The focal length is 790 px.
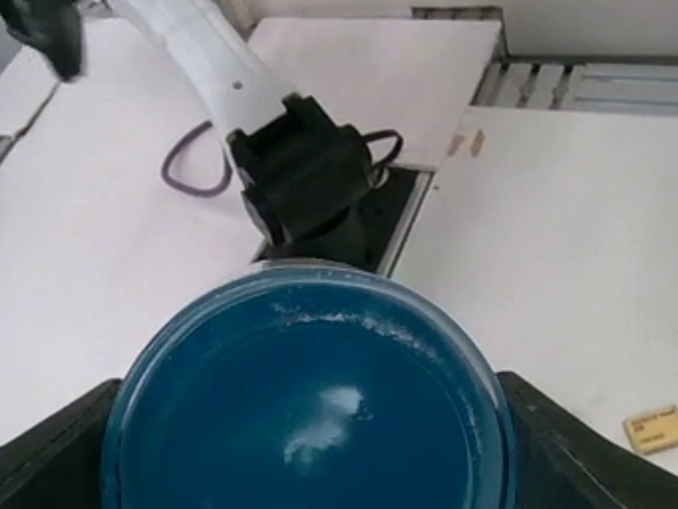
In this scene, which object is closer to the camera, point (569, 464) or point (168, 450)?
point (569, 464)

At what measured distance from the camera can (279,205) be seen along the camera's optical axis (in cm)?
50.6

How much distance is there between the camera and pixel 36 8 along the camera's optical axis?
19.0 centimetres

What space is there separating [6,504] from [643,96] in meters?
0.676

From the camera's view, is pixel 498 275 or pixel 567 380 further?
pixel 498 275

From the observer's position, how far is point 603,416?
1.596ft

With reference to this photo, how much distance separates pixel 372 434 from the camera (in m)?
0.120

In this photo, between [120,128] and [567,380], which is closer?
[567,380]

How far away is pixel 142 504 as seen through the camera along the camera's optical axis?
0.116 m

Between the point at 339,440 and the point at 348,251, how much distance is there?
0.463 meters

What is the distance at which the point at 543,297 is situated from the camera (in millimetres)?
554

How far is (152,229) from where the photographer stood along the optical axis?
72.1cm

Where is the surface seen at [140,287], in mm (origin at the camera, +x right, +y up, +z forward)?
(-171, -29, 679)

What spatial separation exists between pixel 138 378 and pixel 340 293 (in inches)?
1.29

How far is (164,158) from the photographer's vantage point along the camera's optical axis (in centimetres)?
77.7

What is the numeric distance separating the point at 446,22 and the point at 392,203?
232mm

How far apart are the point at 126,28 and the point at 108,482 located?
91.9 cm

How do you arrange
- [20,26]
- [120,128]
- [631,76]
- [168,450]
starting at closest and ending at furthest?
[168,450] → [20,26] → [631,76] → [120,128]

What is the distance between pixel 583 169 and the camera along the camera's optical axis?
0.617 m

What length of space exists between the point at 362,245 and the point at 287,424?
18.78 inches

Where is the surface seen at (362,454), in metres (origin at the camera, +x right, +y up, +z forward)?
(0.004, -0.031, 0.120)

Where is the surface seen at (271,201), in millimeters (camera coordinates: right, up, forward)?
(-43, 33, 505)

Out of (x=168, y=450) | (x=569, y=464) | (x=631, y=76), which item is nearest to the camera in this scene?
(x=569, y=464)
